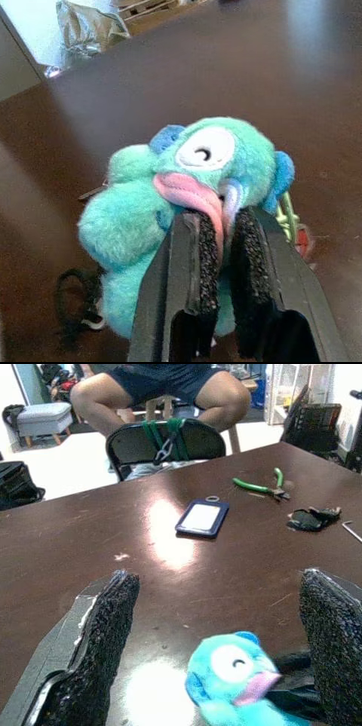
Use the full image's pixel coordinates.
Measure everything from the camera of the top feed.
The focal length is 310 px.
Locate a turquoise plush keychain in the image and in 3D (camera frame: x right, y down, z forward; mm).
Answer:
(175, 197), at (-2, 6, 105)

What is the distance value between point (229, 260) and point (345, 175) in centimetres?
15.6

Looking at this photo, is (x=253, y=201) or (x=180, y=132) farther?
(x=180, y=132)

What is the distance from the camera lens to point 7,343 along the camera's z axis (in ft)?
0.674

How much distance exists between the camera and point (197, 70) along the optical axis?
0.451m

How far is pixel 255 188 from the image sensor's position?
0.341ft

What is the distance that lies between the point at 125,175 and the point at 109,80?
474mm

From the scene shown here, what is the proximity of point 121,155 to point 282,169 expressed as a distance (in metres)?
0.065

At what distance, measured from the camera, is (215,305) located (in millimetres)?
70

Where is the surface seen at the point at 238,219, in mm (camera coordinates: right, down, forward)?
(18, 12, 95)

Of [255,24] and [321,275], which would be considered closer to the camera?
[321,275]

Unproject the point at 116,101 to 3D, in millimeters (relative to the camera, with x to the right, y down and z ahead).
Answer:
(-97, -118, 462)

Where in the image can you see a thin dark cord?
(74, 298)

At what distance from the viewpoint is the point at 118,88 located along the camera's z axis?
19.70 inches

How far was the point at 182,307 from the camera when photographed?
0.222 feet

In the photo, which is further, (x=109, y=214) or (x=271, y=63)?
(x=271, y=63)

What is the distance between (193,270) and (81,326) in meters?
0.154

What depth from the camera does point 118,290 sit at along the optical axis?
0.328ft

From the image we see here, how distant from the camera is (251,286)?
7.3 cm
